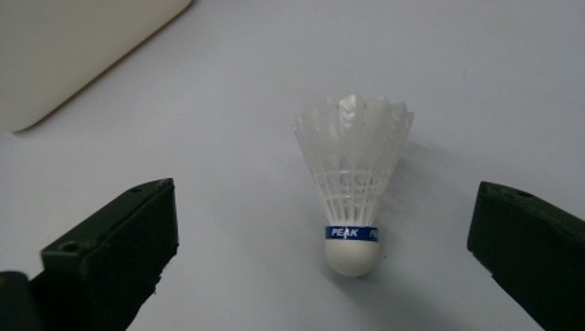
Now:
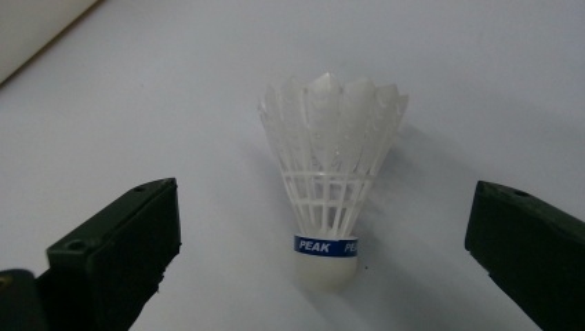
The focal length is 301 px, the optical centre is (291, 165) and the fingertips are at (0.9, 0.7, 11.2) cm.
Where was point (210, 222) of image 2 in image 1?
[245, 225]
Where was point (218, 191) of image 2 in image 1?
[251, 198]
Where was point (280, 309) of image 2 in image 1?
[313, 295]
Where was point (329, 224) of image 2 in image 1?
[355, 215]
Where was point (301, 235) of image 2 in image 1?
[332, 225]
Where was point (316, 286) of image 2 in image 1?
[346, 267]
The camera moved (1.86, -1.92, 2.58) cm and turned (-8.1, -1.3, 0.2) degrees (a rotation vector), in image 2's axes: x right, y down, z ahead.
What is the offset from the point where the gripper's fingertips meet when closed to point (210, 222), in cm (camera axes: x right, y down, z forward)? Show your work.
Match in image 1: (245, 225)
Lens distortion: small
Without the rotation = (245, 225) rotated by (8.1, 1.3, -0.2) degrees = (253, 182)
Shift in x = 253 − 210 = 43 px
Pixels from centre = 253 − 291 = -38 px
Depth = (focal length × move right − pixels from centre × move ahead) / shift = (301 × 1.86 − (-38) × 2.58) / 43 = (559.86 − (-98.04)) / 43 = 657.9 / 43 = 15.3 cm
Right of the camera = (x − centre x) × depth / focal length = (210 − 291) × 15.3 / 301 = -4.1 cm
Down from the camera = (y − centre y) × depth / focal length = (222 − 165) × 15.3 / 301 = 2.9 cm
Offset = (right, down, depth) − fingertips = (-4.1, 2.9, 15.3) − (0.9, 0.7, 11.2) = (-5.0, 2.2, 4.1) cm
Between the fingers? no
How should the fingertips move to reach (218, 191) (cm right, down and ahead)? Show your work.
Match in image 1: (251, 198)
Lens distortion: small
Without the rotation = (251, 198) rotated by (8.1, 1.3, -0.2) degrees = (258, 155)
Shift in x = 258 − 218 = 40 px
Pixels from centre = 258 − 291 = -33 px
Depth = (focal length × move right − pixels from centre × move ahead) / shift = (301 × 1.86 − (-33) × 2.58) / 40 = (559.86 − (-85.14)) / 40 = 645 / 40 = 16.1 cm
Right of the camera = (x − centre x) × depth / focal length = (218 − 291) × 16.1 / 301 = -3.9 cm
Down from the camera = (y − centre y) × depth / focal length = (191 − 165) × 16.1 / 301 = 1.4 cm
Offset = (right, down, depth) − fingertips = (-3.9, 1.4, 16.1) − (0.9, 0.7, 11.2) = (-4.8, 0.7, 4.9) cm
Between the fingers? no
